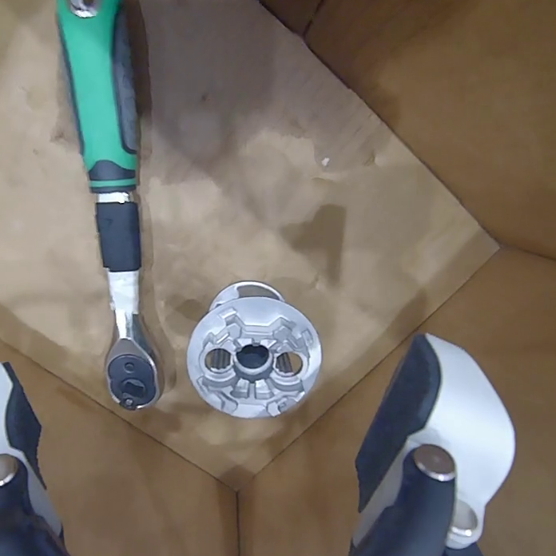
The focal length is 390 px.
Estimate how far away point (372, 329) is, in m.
0.220
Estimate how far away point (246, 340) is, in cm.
16.5
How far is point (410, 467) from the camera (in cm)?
7.2
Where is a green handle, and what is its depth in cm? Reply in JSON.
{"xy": [93, 25], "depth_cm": 14.8}
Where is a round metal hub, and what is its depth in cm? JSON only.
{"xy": [252, 353], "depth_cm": 17.1}
